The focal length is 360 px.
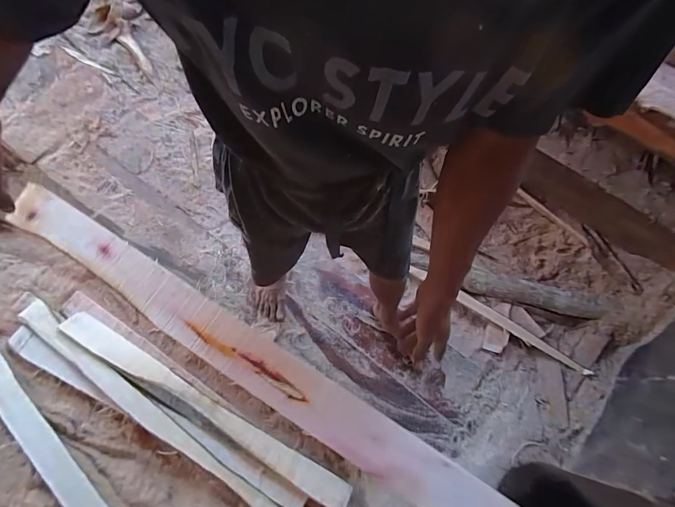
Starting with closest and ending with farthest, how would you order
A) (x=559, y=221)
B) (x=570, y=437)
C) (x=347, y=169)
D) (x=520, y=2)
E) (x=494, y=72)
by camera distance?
1. (x=520, y=2)
2. (x=494, y=72)
3. (x=347, y=169)
4. (x=570, y=437)
5. (x=559, y=221)

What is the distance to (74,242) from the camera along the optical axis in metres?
0.702

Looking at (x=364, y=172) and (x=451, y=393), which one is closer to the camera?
(x=364, y=172)

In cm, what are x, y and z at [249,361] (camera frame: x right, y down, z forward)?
(-15.9, 19.3, 65.1)

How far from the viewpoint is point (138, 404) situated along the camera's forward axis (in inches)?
46.41

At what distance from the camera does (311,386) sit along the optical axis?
65.0cm

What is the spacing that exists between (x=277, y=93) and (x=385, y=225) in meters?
0.379

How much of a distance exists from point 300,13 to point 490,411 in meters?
1.249

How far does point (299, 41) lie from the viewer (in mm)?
241

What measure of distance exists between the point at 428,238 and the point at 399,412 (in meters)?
0.611

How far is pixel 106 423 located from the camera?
3.946 ft

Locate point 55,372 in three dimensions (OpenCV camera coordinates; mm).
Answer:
(-939, 398, 1211)

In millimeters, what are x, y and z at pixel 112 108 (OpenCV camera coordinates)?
(-892, -575, 1439)

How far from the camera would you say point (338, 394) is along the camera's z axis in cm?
65.4

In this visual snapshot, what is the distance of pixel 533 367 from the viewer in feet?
3.920

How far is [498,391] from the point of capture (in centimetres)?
117.9

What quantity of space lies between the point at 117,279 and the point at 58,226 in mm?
177

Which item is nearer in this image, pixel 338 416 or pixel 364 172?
pixel 364 172

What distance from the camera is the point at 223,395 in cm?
127.2

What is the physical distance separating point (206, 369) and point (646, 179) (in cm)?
154.6

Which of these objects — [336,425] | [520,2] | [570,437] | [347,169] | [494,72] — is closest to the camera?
[520,2]

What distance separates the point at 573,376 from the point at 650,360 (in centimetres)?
20.6
